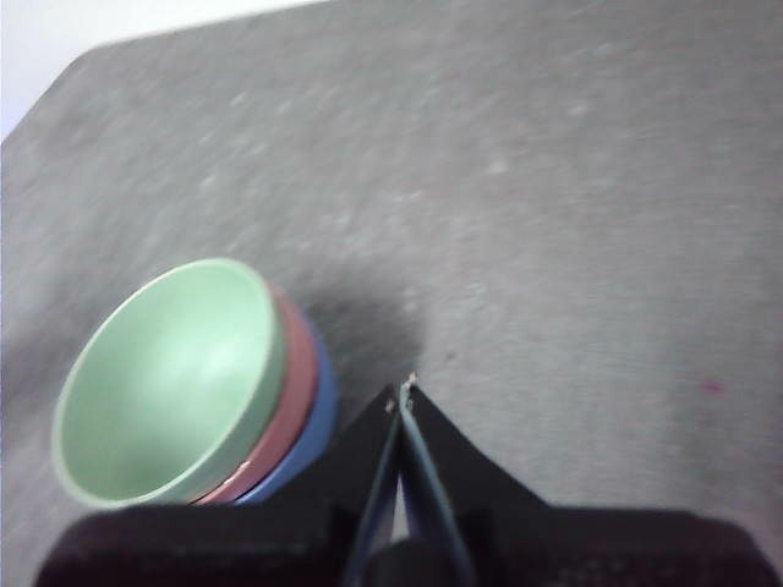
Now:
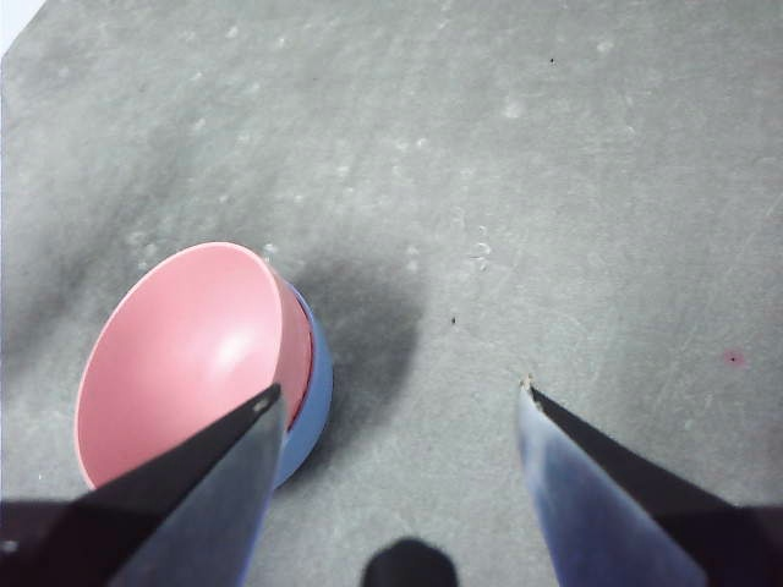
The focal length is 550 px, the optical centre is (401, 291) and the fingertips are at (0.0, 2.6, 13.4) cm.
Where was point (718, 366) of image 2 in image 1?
[699, 395]
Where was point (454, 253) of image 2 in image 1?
[449, 294]
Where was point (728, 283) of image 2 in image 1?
[705, 318]
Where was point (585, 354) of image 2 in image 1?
[575, 385]
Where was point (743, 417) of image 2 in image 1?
[724, 442]
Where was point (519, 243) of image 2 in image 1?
[509, 285]
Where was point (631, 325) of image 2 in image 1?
[616, 358]
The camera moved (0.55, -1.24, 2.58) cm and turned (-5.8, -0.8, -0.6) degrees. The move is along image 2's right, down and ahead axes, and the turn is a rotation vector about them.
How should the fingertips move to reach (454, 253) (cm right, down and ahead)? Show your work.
In image 1: (449, 294)
Lens distortion: small, but the point shifts too little to triangulate reliably
Depth by eye ≈ 38.8 cm
Right of the camera = (x − centre x) × depth / focal length = (454 − 401) × 38.8 / 550 = 3.7 cm
Down from the camera = (y − centre y) × depth / focal length = (253 − 291) × 38.8 / 550 = -2.7 cm
Offset = (right, down, depth) − fingertips = (3.7, -2.7, 38.8) − (0.0, 2.6, 13.4) = (3.7, -5.3, 25.4) cm
If I closed now, would that point be between the fingertips? no
